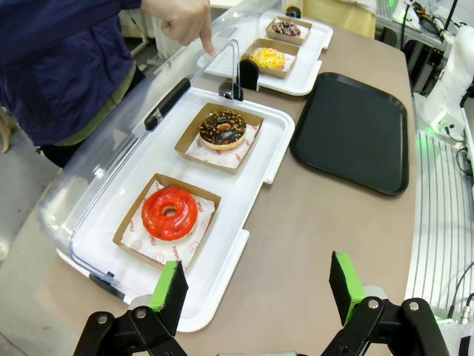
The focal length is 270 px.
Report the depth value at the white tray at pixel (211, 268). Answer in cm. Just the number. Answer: 39.6
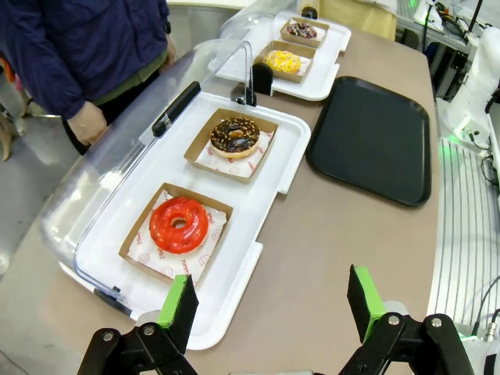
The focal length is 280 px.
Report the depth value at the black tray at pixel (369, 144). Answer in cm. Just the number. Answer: 55.6
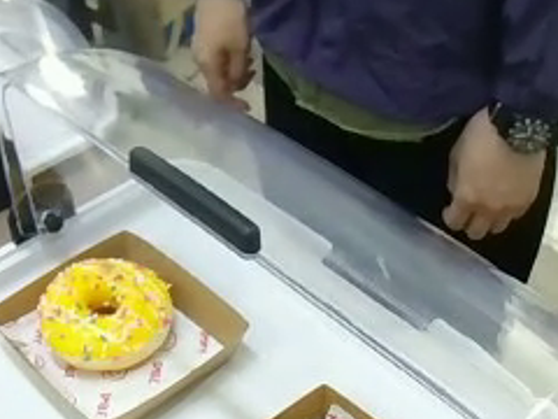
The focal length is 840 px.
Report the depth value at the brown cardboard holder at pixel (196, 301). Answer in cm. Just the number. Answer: 59.3
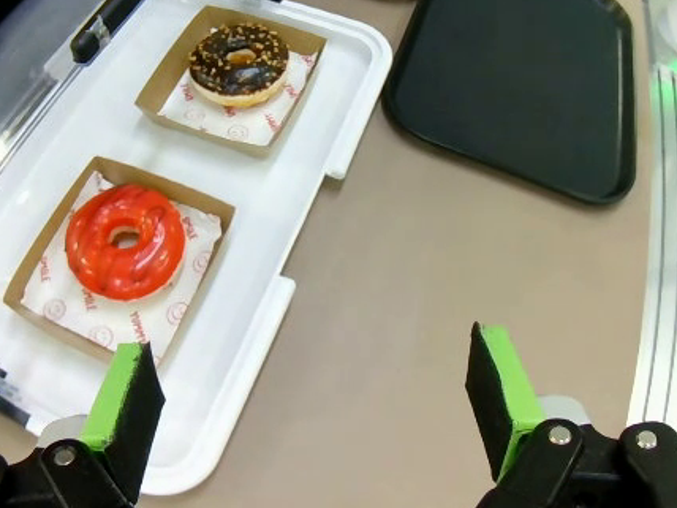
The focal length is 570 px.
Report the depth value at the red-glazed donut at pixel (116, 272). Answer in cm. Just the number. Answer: 39.9
